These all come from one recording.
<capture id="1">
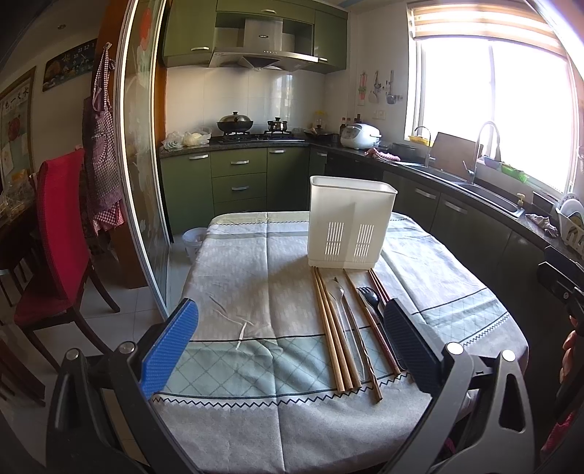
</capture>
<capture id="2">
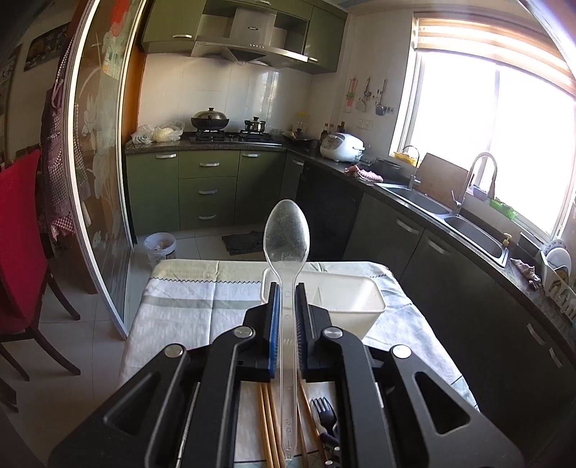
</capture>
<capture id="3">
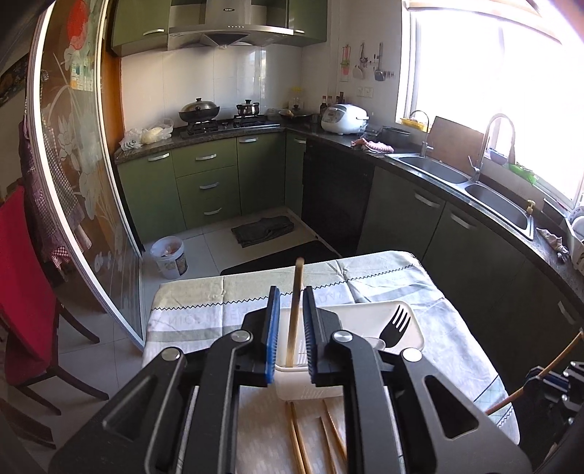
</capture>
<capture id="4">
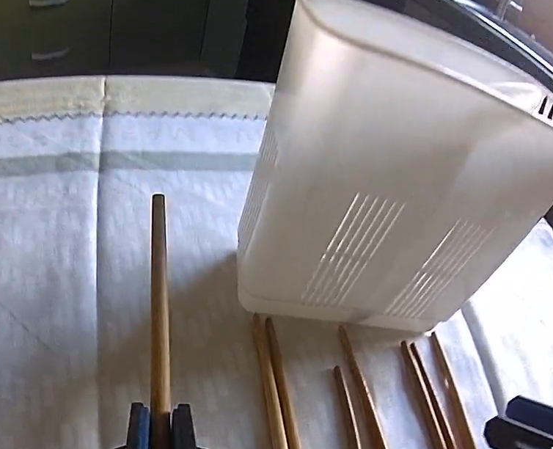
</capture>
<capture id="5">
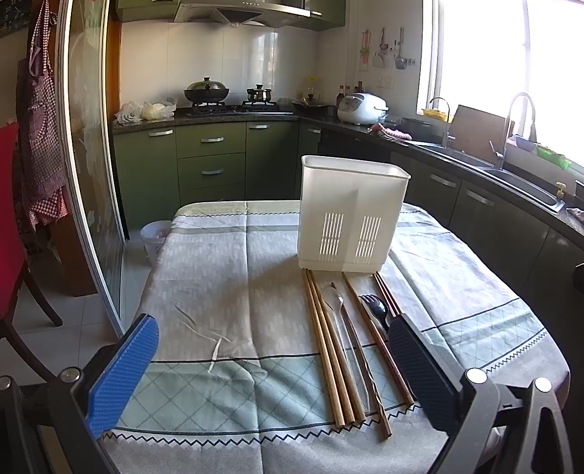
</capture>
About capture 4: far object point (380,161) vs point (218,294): point (218,294)
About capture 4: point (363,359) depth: 0.25 metres
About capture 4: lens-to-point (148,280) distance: 0.24 metres
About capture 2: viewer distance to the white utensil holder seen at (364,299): 0.25 metres
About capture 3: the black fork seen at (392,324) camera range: 0.20 metres
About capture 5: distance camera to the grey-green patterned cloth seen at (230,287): 0.37 metres
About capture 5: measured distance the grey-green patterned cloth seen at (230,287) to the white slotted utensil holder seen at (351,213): 0.19 metres
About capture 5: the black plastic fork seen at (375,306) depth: 0.34 metres
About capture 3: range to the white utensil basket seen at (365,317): 0.21 metres
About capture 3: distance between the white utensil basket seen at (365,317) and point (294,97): 2.32 metres
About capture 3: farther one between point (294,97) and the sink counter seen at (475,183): point (294,97)
